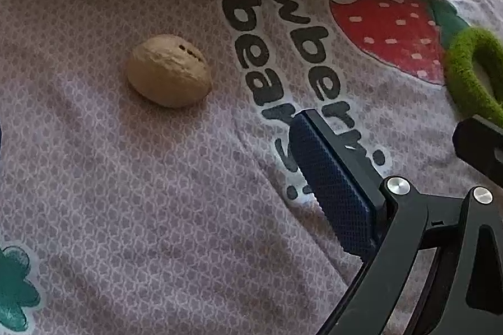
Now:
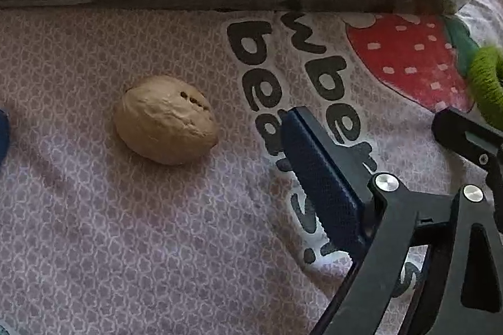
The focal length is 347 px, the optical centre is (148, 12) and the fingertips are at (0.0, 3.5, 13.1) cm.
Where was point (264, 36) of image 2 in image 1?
[254, 7]
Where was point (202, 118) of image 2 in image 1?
[196, 66]
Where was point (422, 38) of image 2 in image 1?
[404, 15]
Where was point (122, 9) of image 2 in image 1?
out of view
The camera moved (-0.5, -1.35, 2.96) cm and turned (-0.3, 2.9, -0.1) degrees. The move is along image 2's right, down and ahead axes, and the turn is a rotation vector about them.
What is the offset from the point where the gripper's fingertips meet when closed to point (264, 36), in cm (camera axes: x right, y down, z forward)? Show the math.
Match in image 1: (254, 7)
Lens distortion: small
Corrected for the turn = (254, 7) rotated by (0.3, -2.9, 0.1) degrees = (235, 5)
Parallax in y = 5 - 36 = -31 px
Pixels from centre = 5 - 12 = -7 px
Depth = (focal length * move down - pixels from centre * move ahead) / parallax = (347 * (-1.35) - (-7) * 2.96) / (-31) = (-468.45 - (-20.72)) / (-31) = -447.73 / (-31) = 14.4 cm
Right of the camera ≈ 5.0 cm
Down from the camera ≈ 1.0 cm
From the fingertips = (right, down, depth) - fingertips = (5.0, 1.0, 14.4) - (0.0, 3.5, 13.1) = (5.0, -2.5, 1.3) cm
Between the fingers? no
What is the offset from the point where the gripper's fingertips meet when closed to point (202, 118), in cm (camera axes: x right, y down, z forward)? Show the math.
Match in image 1: (196, 66)
Lens distortion: small
Corrected for the turn = (196, 66) rotated by (0.3, -2.9, 0.1) degrees = (178, 64)
Parallax in y = 64 - 118 = -54 px
Pixels from centre = 64 - 12 = 52 px
Depth = (focal length * move down - pixels from centre * move ahead) / parallax = (347 * (-1.35) - 52 * 2.96) / (-54) = (-468.45 - 153.92) / (-54) = -622.37 / (-54) = 11.5 cm
Right of the camera ≈ 1.9 cm
Down from the camera ≈ 3.7 cm
From the fingertips = (right, down, depth) - fingertips = (1.9, 3.7, 11.5) - (0.0, 3.5, 13.1) = (1.9, 0.2, -1.6) cm
Between the fingers? yes
